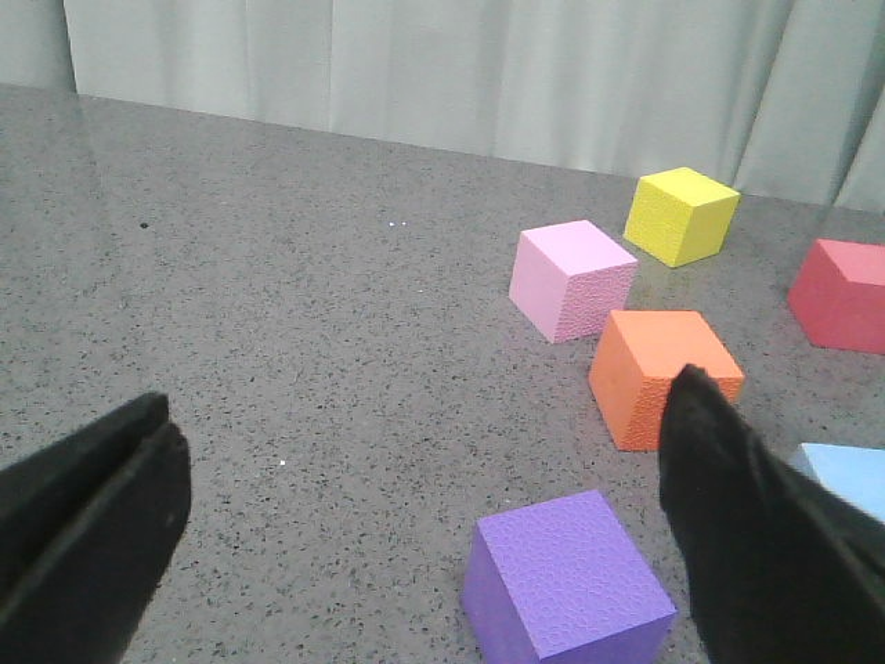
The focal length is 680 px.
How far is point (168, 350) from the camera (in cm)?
43.8
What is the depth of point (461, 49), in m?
0.69
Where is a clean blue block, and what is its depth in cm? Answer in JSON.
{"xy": [845, 479], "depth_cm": 32.7}
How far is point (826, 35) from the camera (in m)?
0.63
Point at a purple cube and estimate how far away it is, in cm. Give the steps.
Position in the image: (566, 581)
Edge pixels: (465, 577), (656, 577)
Apparent span = 656 - 465 = 191 px
Physical span ≈ 8.1 cm
Distance from the camera = focal length · physical span / apparent span = 680 · 8.1 / 191 = 28.8 cm
